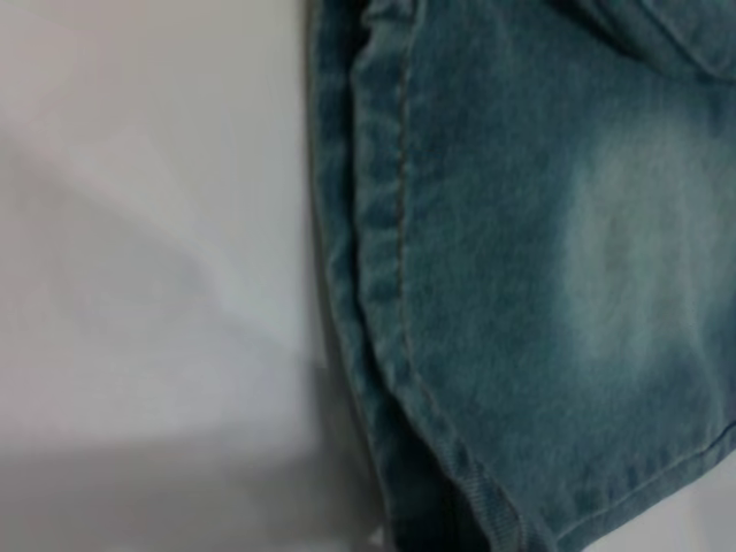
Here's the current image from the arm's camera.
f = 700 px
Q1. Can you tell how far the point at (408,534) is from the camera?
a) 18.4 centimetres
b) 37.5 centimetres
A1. a

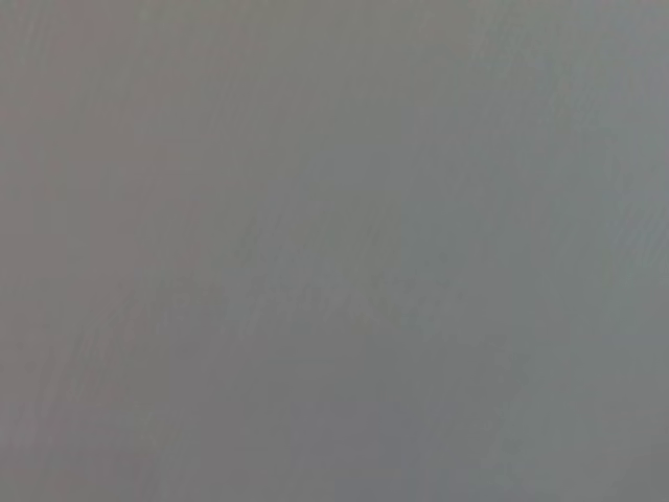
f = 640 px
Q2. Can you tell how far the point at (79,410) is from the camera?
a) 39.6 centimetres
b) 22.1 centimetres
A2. b

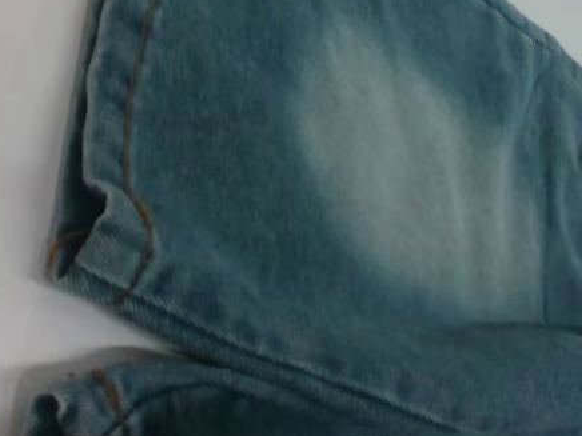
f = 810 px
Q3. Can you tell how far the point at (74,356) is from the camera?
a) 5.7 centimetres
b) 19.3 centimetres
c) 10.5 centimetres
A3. b

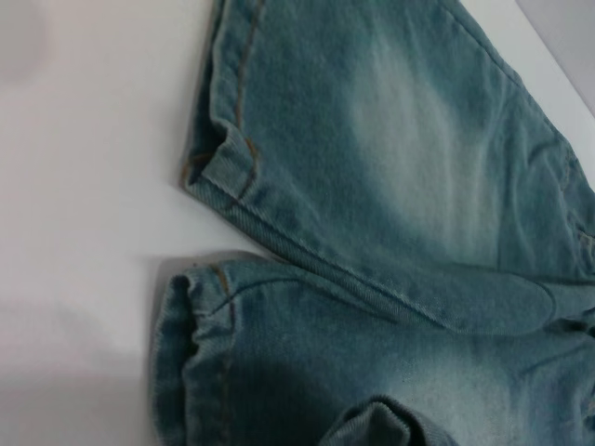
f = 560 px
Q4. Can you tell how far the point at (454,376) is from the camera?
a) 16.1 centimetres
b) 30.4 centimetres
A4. b

